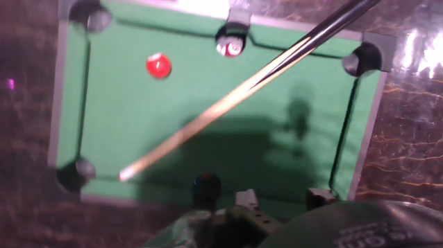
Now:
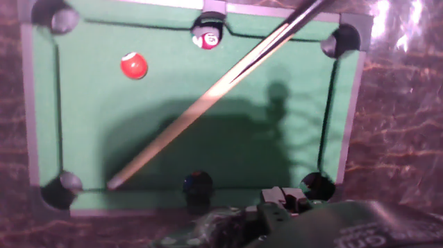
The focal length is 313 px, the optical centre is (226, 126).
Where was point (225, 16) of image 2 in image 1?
[248, 27]
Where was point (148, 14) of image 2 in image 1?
[177, 18]
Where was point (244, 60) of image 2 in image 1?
[264, 69]
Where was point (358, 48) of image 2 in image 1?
[380, 68]
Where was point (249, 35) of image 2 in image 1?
[271, 47]
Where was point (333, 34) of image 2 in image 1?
[355, 53]
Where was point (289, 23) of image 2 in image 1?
[311, 37]
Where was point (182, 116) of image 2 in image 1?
[199, 117]
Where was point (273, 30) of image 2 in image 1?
[295, 42]
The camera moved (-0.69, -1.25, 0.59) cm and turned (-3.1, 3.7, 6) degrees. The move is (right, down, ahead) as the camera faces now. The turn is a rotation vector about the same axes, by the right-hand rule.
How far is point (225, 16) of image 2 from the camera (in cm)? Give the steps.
Same point in image 1: (248, 27)
Lens distortion: small
With the camera's turn undone = (248, 27) rotated by (3.1, -3.7, -6) degrees = (216, 7)
Shift in x = 216 - 225 = -9 px, too small to triangulate
Depth ≈ 31.6 cm
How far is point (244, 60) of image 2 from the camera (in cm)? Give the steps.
Same point in image 1: (264, 69)
Lens distortion: small
With the camera's turn undone = (264, 69) rotated by (3.1, -3.7, -6) degrees = (237, 49)
Shift in y = 49 - 60 = -11 px
Pixels from centre = 49 - 126 = -77 px
Depth = (focal length · move down - pixels from centre · move ahead) / shift = (313 · (-1.25) - (-77) · 0.59) / (-11) = (-391.25 - (-45.43)) / (-11) = -345.82 / (-11) = 31.4 cm
